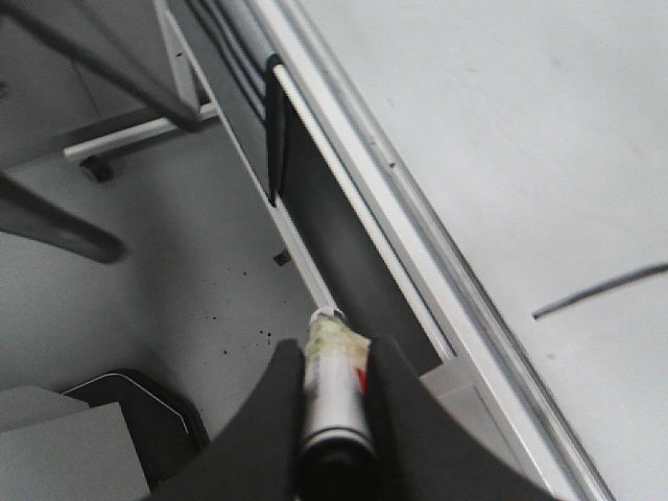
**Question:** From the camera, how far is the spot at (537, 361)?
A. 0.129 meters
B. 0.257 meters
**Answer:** B

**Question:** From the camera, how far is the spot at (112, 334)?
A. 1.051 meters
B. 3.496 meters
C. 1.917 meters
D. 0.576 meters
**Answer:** A

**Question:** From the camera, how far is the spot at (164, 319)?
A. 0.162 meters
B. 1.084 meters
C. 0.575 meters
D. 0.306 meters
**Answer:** B

